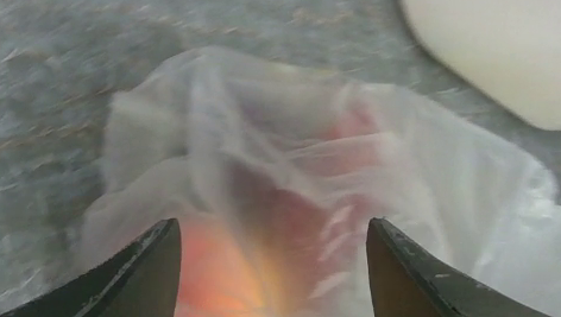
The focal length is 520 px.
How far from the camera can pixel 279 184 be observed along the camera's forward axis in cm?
28.6

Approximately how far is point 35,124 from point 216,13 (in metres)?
0.11

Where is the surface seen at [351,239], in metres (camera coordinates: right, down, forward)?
(0.040, 0.045, 0.288)

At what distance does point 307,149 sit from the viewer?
0.30 metres

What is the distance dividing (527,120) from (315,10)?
0.21m

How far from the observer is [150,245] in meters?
0.12

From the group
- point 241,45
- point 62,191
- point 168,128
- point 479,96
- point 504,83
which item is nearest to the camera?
point 62,191

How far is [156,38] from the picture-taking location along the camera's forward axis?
0.27 metres

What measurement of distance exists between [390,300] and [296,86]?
0.670ft

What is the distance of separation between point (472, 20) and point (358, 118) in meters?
0.09

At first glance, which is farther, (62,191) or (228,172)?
(228,172)

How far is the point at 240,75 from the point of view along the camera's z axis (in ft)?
0.95

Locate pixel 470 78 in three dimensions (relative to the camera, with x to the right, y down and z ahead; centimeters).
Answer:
(13.6, -5.7, 37.1)

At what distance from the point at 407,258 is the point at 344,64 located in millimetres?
233

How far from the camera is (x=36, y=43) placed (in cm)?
23.6

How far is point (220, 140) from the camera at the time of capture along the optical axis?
0.28 metres

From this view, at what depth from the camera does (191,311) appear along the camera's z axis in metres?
0.25

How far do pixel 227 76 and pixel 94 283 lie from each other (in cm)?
20.1

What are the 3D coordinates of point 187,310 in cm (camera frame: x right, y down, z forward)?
(-4.6, 7.5, 25.3)

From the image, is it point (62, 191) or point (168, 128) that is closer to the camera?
point (62, 191)

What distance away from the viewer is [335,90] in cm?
31.8

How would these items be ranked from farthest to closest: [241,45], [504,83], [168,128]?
[504,83]
[241,45]
[168,128]

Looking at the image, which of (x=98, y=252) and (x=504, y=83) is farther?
(x=504, y=83)
